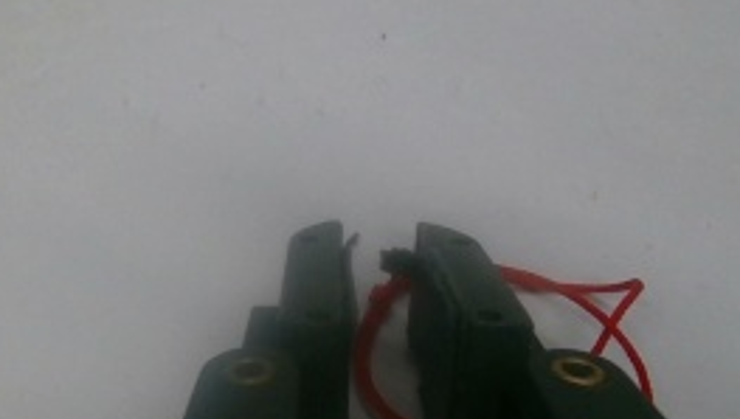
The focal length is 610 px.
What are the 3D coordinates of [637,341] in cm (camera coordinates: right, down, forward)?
(5.0, 2.5, 11.7)

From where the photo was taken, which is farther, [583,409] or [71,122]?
[71,122]

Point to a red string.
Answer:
(564, 293)

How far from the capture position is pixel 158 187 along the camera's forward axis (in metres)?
0.127

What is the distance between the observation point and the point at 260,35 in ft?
0.499

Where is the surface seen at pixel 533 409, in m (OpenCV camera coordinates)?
(0.018, 0.022, 0.067)

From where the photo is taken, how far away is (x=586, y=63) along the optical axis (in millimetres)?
154

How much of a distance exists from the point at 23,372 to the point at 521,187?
0.105 metres

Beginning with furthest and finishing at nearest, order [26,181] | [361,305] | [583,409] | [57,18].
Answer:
1. [57,18]
2. [26,181]
3. [361,305]
4. [583,409]

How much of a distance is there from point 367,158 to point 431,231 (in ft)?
0.104

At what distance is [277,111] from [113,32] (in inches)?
1.88

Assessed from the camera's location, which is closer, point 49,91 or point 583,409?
point 583,409

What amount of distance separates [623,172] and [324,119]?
66 mm

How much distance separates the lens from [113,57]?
0.145 meters

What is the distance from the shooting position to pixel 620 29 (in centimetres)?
16.1

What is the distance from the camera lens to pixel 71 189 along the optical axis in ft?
0.411

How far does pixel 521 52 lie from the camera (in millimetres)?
155

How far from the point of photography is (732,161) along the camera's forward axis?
0.141 m
